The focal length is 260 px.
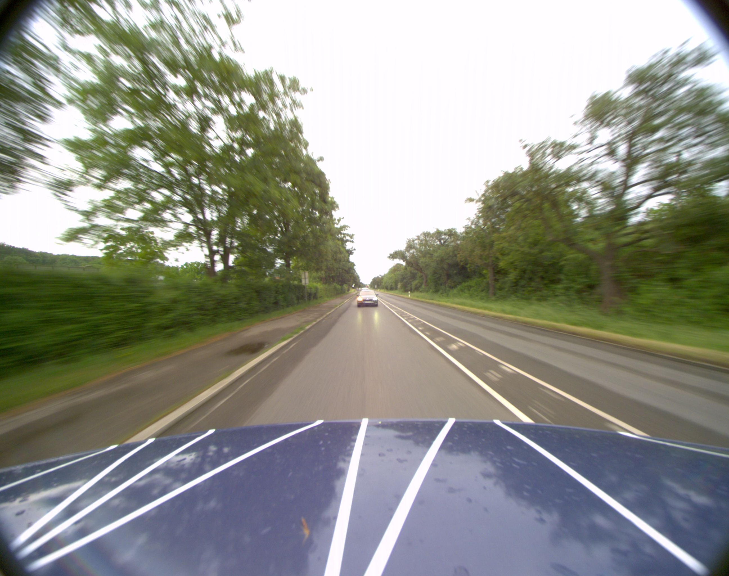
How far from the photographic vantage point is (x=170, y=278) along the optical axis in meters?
9.21

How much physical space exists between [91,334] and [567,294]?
62.7 ft

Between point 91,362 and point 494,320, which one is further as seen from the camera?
point 494,320

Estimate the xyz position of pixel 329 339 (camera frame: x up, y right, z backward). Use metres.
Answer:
(-1.61, -1.23, -8.58)

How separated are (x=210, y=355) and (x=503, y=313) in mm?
15518

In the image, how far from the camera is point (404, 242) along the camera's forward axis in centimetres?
4450

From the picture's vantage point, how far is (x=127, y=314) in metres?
6.27

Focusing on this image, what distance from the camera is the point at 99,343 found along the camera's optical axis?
233 inches

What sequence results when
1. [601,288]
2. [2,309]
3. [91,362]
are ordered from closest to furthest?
[2,309], [91,362], [601,288]

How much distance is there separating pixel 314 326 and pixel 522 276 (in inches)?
646

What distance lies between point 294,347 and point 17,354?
494 cm

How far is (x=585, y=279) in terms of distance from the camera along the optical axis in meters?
13.9

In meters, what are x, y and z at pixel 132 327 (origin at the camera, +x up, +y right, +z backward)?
(-0.94, -5.92, -6.49)

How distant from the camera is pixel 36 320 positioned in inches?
184

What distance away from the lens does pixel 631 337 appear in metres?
8.47

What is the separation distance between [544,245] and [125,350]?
2121cm

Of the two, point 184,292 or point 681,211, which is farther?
point 681,211

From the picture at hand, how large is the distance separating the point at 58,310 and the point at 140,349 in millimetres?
2261

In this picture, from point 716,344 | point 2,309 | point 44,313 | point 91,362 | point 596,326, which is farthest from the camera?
point 596,326

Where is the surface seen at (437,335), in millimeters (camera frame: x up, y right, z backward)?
(-1524, 2428, -8732)

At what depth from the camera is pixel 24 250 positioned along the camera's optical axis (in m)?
4.52

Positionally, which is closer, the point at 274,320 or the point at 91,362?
the point at 91,362

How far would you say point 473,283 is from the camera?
28.7m
